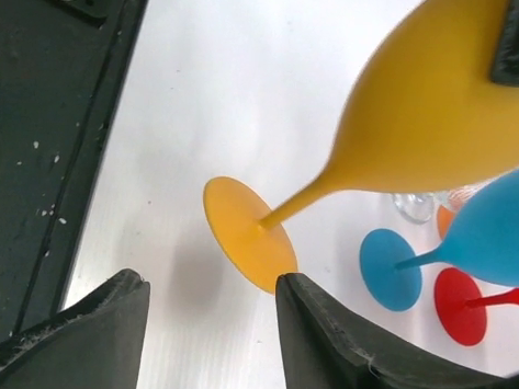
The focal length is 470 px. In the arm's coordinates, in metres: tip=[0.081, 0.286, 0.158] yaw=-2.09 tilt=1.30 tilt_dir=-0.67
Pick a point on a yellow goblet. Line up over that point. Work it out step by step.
Yellow goblet: pixel (440, 128)
Going straight down, the gripper lands at: (89, 345)
Gap right in the picture ≈ 0.078 m
Gap up in the picture ≈ 0.062 m
Picture right, in the arm's axes = (cos(yaw), sin(yaw)) = (cos(-2.09), sin(-2.09)) = (-0.496, -0.868)
Picture up, in the arm's axes = (-sin(yaw), cos(yaw)) = (0.868, -0.496)
Move = gap right × picture right + gap up × picture up = 0.078 × (-0.496, -0.868) + 0.062 × (0.868, -0.496) = (0.015, -0.098) m
Goal = tip + move = (0.081, 0.286) + (0.015, -0.098) = (0.096, 0.188) m
Length of the move = √(0.015² + (-0.098)²) = 0.099 m
Lined up before moving (within 0.02 m)? 0.099 ≥ 0.02, so no
